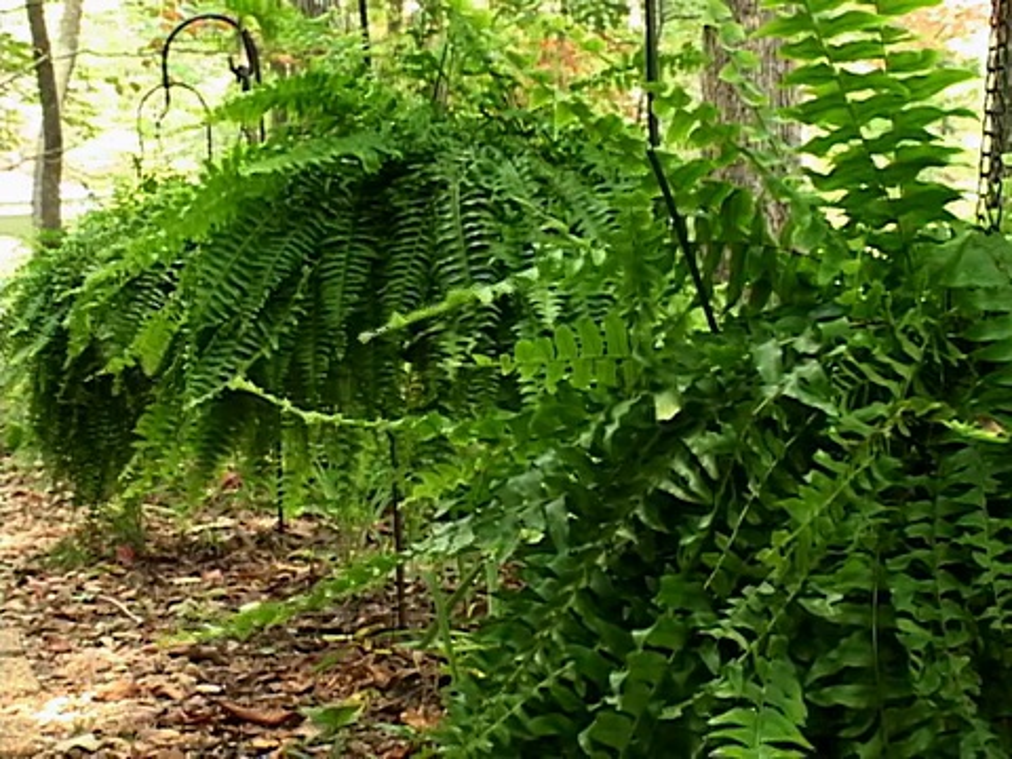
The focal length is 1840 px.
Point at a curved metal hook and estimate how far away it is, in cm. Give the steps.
Position in the image: (235, 68)
Edges: (165, 41), (260, 68)
Apparent size = √((260 − 165)² + (68 − 41)²) = 99 px
Real size ≈ 23.0 cm
Distance = focal length × real size ÷ apparent size = 1840 × 23.0 ÷ 99 = 427.5 cm
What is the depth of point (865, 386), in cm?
229.1
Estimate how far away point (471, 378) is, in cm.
285.5
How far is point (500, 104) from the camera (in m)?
3.15
